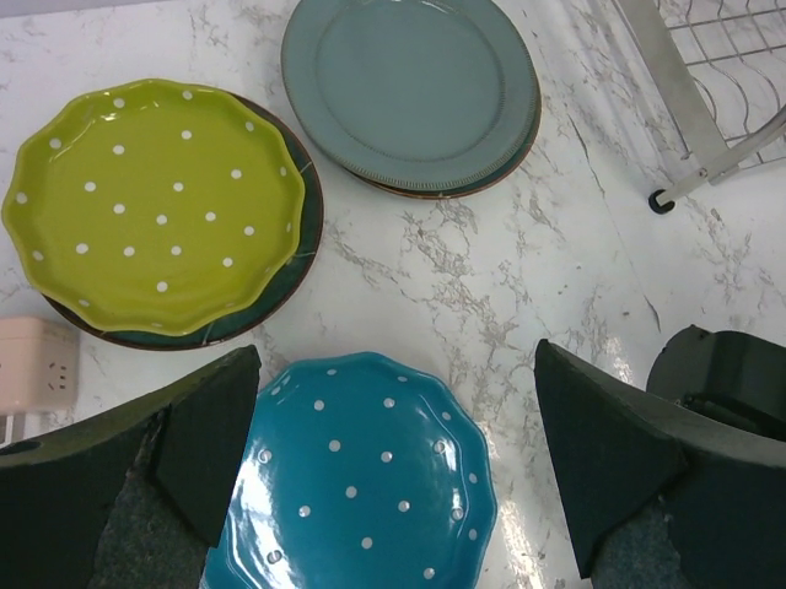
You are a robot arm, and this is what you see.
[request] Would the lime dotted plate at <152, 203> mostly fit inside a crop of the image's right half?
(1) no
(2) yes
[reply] 1
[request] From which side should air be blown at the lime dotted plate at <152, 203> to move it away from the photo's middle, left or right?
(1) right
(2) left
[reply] 1
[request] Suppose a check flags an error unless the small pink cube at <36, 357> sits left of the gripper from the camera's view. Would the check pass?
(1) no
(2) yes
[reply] 2
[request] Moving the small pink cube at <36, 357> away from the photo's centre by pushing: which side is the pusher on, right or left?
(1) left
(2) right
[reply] 2
